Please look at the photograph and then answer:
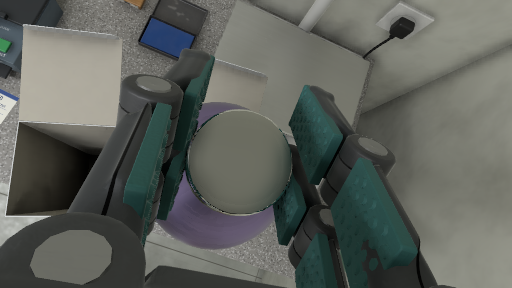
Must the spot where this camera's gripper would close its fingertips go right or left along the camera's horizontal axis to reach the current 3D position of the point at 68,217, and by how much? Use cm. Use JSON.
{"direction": "left", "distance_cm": 1.9}

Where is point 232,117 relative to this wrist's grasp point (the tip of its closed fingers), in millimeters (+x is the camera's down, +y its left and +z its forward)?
(-9, 4, -7)

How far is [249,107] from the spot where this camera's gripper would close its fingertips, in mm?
288

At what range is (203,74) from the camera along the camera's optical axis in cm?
10.6

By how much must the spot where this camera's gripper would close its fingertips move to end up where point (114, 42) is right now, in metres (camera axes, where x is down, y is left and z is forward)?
(-0.121, 0.165, 0.251)

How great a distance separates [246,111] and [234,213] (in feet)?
0.128

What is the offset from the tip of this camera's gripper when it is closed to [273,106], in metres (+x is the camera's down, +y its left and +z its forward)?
(-0.073, -0.040, 0.501)

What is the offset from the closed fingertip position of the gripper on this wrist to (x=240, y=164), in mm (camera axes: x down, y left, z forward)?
(9, 1, -9)

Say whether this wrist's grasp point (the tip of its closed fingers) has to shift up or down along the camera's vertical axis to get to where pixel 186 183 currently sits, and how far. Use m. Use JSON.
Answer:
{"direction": "down", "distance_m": 0.021}

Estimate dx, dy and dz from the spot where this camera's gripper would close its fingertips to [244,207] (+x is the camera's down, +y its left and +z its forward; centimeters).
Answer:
(2.5, -0.1, -1.1)

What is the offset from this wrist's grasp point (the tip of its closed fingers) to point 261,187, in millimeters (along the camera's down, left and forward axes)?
(18, -7, -9)

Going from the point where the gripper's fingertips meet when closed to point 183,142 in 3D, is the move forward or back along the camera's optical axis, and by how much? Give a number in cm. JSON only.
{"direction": "back", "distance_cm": 3.2}

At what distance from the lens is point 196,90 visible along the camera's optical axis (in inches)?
3.63

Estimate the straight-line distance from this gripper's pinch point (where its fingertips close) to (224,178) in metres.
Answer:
0.019

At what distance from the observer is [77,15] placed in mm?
676

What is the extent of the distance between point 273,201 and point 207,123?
0.039m

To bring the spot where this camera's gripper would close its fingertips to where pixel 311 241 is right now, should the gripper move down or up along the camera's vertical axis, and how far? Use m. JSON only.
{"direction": "down", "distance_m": 0.034}

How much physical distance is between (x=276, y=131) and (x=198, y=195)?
39 millimetres

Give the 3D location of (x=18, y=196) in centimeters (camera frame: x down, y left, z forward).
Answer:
(6.1, 27.4, 36.6)

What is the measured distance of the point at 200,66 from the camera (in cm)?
11.0
